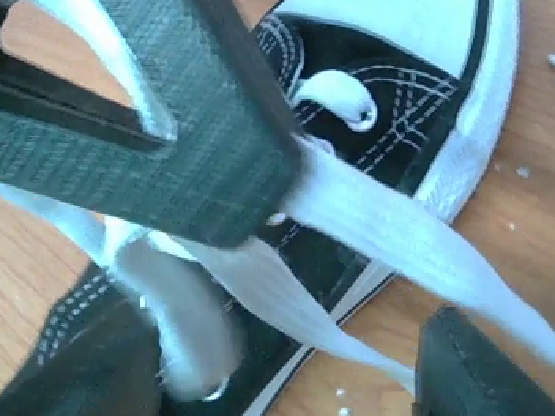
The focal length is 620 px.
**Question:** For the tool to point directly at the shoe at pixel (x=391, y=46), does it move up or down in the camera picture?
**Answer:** up

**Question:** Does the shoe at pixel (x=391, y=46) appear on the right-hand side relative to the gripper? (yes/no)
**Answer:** yes

